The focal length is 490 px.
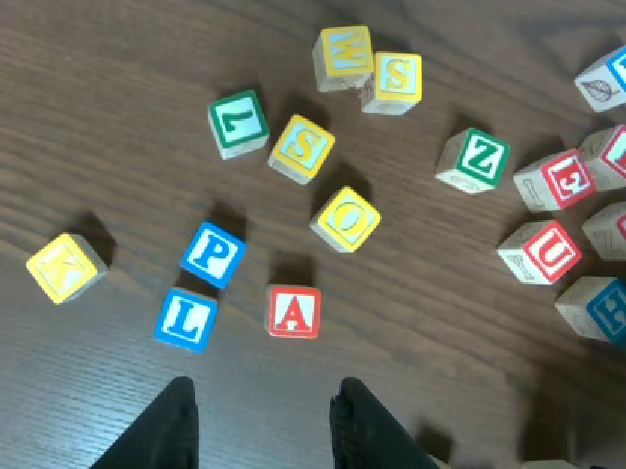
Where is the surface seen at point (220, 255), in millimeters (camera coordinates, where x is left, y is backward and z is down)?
(54, -282, 12)

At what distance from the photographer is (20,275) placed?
288 mm

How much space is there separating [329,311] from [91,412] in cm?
16.4

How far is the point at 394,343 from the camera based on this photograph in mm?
331

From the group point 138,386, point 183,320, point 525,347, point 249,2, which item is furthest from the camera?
point 525,347

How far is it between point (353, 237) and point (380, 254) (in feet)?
0.134

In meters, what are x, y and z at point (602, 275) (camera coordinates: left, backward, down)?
(-0.200, -0.362, 0.028)

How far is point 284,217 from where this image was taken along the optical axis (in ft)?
1.054

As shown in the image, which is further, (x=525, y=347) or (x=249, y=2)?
(x=525, y=347)

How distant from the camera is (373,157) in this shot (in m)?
0.335

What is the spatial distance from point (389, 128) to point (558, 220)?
0.135m

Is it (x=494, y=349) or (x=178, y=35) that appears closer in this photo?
(x=178, y=35)

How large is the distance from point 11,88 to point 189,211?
13.8cm

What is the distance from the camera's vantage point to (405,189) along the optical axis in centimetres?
33.8

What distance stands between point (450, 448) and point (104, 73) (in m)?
0.335

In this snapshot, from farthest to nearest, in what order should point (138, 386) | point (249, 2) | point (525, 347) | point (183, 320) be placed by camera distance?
point (525, 347) → point (249, 2) → point (138, 386) → point (183, 320)

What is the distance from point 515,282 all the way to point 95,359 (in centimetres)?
28.2

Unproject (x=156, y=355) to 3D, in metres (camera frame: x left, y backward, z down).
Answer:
(0.099, -0.302, 0.076)

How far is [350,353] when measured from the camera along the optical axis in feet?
1.067

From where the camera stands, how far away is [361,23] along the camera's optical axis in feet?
1.109

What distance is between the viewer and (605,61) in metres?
0.343

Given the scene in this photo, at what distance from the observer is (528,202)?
0.350 meters
